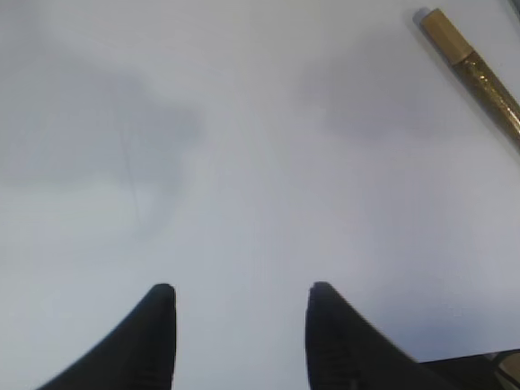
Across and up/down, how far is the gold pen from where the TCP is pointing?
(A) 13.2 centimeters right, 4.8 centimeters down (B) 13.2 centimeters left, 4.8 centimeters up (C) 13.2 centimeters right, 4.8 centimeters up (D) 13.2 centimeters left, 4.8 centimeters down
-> (C)
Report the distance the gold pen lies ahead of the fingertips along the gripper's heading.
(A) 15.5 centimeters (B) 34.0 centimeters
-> (A)
